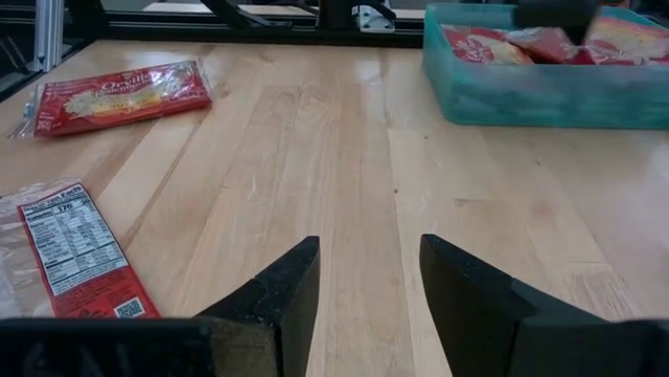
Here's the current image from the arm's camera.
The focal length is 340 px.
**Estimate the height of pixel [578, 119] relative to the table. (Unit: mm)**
16 mm.

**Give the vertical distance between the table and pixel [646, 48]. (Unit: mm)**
64 mm.

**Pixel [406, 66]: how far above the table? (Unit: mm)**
0 mm.

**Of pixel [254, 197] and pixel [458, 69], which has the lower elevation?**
Pixel [254, 197].

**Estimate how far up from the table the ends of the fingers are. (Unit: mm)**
99 mm.

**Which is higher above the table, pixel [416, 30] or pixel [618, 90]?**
Pixel [618, 90].

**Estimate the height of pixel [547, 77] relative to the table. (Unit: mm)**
60 mm.

